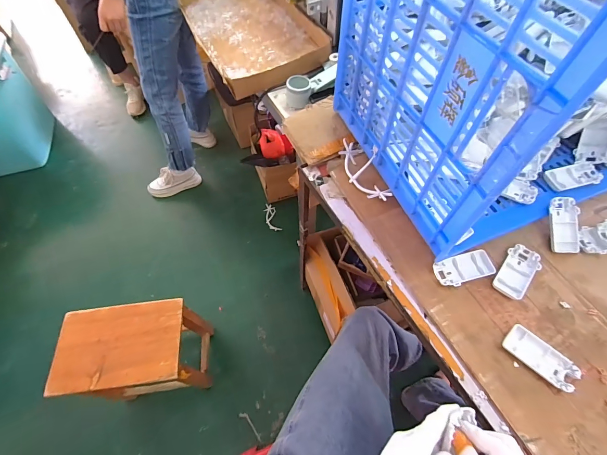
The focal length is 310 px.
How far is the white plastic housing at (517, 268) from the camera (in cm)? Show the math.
Endpoints: (530, 249), (502, 294)
Real size: about 8.8 cm
Size in pixels = sqrt((530 - 502)^2 + (294 - 249)^2) = 53 px
Depth = focal length * real size / size in pixels = 310 * 8.8 / 53 = 51.5 cm
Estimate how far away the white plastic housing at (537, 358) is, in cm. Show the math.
Endpoints: (505, 335), (575, 388)
Real size: about 12.8 cm
Size in pixels = sqrt((575 - 505)^2 + (388 - 335)^2) = 88 px
Depth = focal length * real size / size in pixels = 310 * 12.8 / 88 = 45.1 cm
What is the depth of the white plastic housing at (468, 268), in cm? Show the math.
Endpoints: (436, 278), (490, 259)
Real size: about 9.8 cm
Size in pixels = sqrt((490 - 436)^2 + (278 - 259)^2) = 57 px
Depth = focal length * real size / size in pixels = 310 * 9.8 / 57 = 53.3 cm
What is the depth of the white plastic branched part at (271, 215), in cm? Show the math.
Endpoints: (266, 203), (275, 231)
Real size: about 13.4 cm
Size in pixels = sqrt((275 - 266)^2 + (231 - 203)^2) = 29 px
Depth = focal length * real size / size in pixels = 310 * 13.4 / 29 = 143.2 cm
